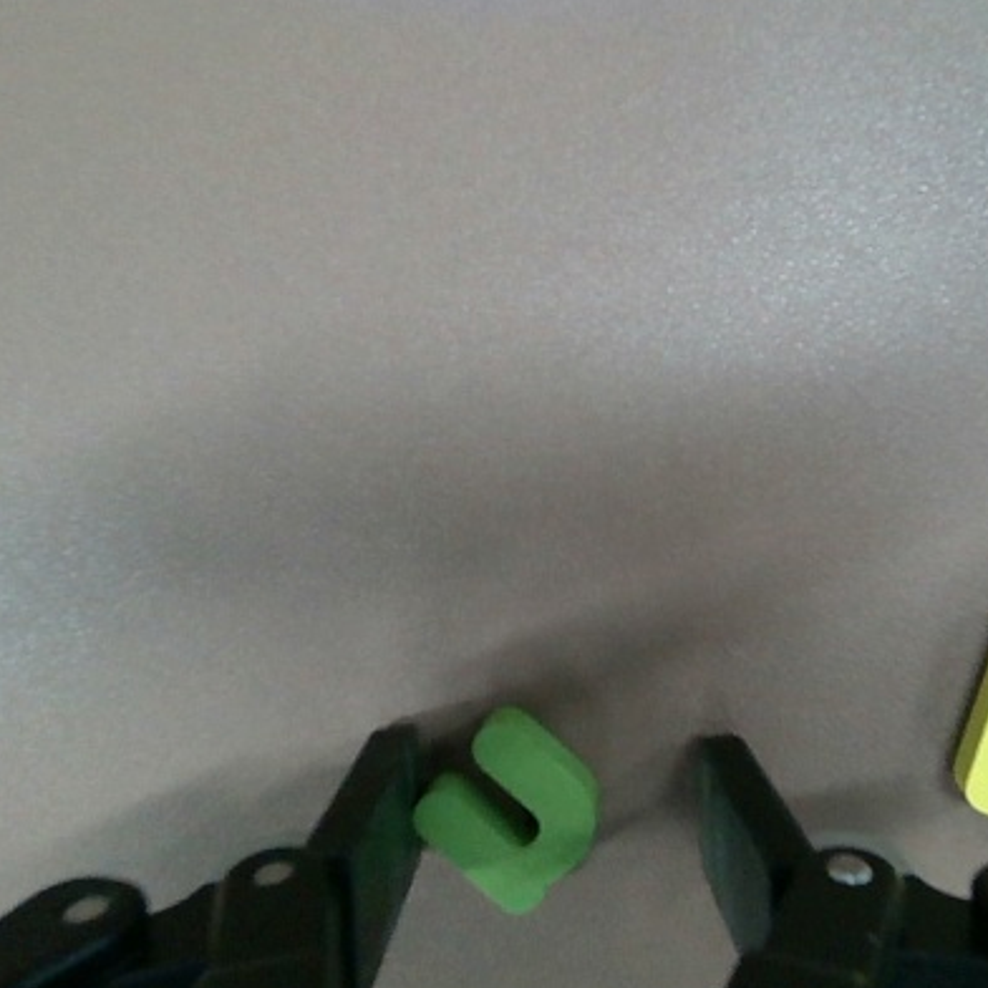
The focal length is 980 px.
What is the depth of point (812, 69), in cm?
14.7
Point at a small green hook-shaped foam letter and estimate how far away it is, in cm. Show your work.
Location: (512, 868)
Opposite edges: (462, 871), (569, 750)
Size in the image = sqrt((569 - 462)**2 + (871 - 750)**2) = 162 px
Actual size ~ 2.5 cm
Distance = focal length * actual size / size in the image = 980 * 2.5 / 162 = 15.1 cm
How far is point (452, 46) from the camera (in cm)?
14.9
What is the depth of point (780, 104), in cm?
14.7
